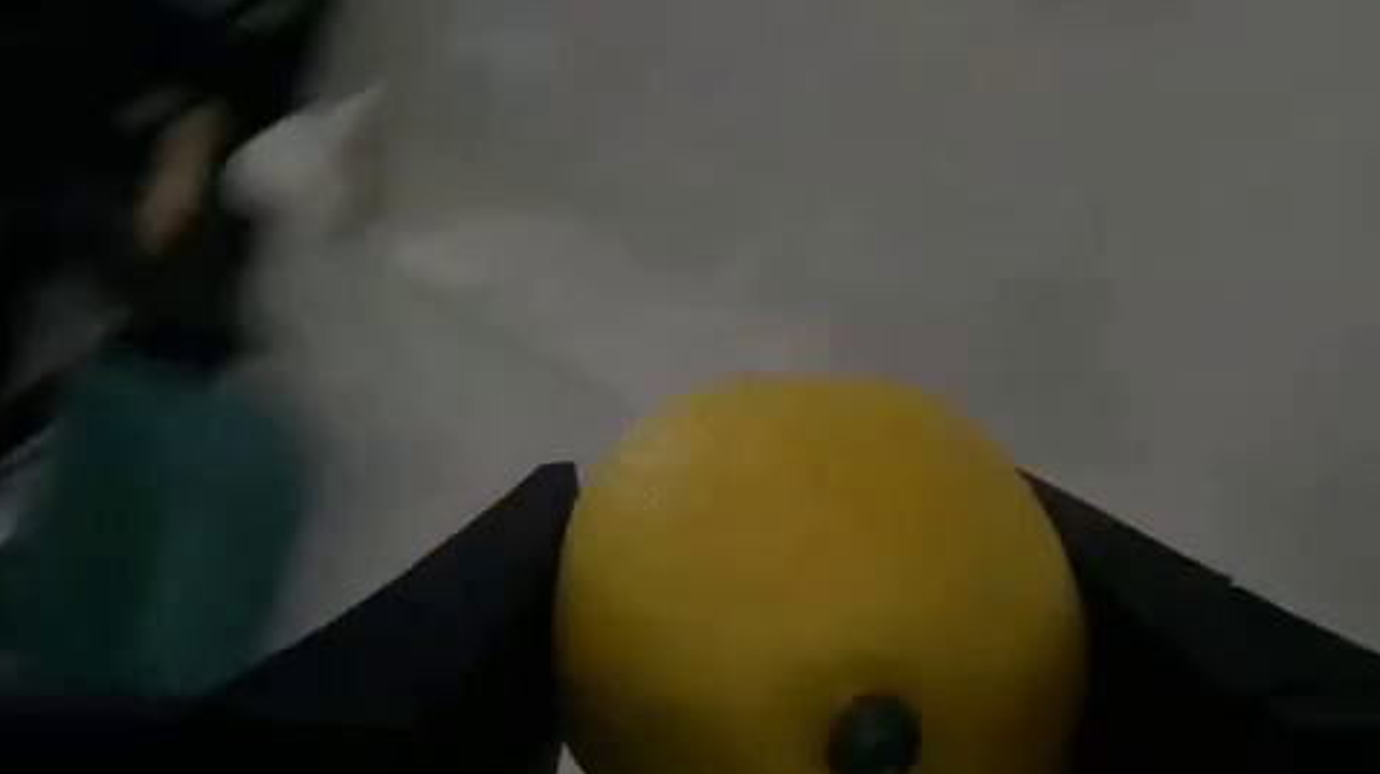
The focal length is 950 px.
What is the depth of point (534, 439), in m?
0.38
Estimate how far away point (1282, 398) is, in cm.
21.8
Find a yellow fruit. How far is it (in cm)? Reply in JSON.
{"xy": [821, 616], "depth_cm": 6.9}
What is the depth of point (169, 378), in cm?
52.6
